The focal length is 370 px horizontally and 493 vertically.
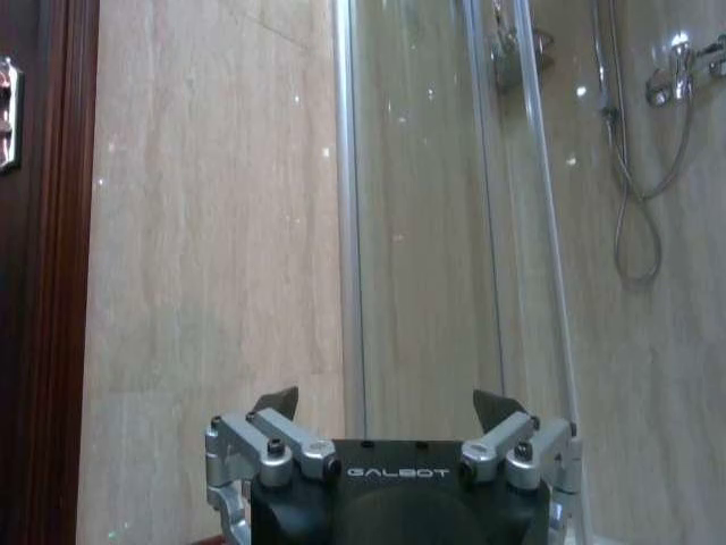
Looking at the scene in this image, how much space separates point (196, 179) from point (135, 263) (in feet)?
0.539

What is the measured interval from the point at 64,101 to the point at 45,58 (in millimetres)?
71

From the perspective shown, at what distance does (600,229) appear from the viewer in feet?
4.099

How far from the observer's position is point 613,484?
1160 millimetres

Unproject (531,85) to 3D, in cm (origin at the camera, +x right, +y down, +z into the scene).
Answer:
(28.2, -24.3, 62.2)

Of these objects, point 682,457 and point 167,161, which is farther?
point 682,457

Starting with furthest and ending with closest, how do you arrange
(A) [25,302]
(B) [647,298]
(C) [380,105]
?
(B) [647,298]
(C) [380,105]
(A) [25,302]

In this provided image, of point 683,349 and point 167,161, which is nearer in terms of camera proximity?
point 167,161

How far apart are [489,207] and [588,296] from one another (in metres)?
0.845

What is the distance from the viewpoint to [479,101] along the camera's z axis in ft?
2.185

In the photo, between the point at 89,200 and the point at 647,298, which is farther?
the point at 647,298

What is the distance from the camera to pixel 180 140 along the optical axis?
709 millimetres

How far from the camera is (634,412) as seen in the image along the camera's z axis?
1137 mm

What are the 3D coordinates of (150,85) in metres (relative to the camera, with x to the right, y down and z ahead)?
(-0.399, -0.268, 0.687)

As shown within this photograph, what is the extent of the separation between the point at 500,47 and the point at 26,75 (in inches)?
32.78

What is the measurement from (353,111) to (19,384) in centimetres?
77.1

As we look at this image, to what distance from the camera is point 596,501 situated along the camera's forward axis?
1190 mm

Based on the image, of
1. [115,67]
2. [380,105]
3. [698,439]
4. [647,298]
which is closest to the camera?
[115,67]

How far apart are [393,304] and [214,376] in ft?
1.218

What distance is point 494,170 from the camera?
0.644m

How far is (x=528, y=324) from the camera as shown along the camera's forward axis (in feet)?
4.621

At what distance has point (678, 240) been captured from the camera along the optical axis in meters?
1.093

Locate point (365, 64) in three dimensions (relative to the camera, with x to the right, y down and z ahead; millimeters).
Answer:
(2, -422, 974)
